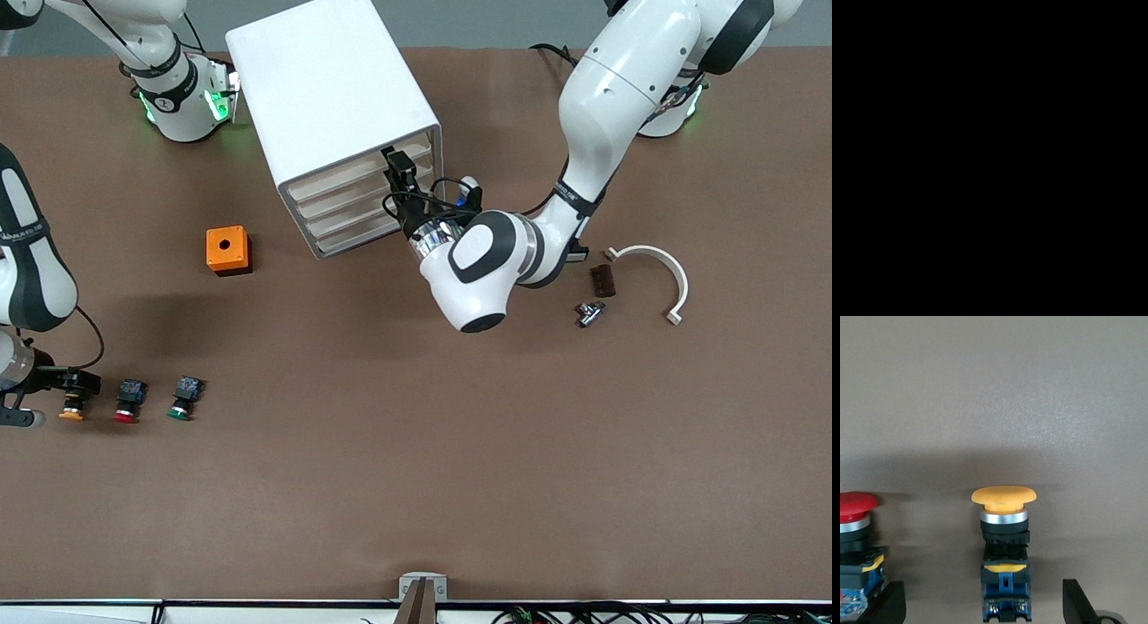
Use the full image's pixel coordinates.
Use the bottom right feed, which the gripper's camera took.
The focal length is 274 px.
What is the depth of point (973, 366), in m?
0.170
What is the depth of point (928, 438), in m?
0.176
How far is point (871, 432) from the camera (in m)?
0.175
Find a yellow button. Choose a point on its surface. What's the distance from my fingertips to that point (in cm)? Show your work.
Where the fingertips would meet: pixel (983, 585), depth ≈ 16.4 cm
Yellow button: pixel (1003, 552), depth ≈ 16.4 cm
Ahead = object depth - fingertip depth = 16.4 - 16.4 = 0.0 cm
Right of the fingertips ≈ 1.2 cm
Down from the fingertips ≈ -2.0 cm
Straight-line distance = √(ahead² + right² + down²) = √(0.0² + 1.2² + (-2.0)²) = 2.3 cm
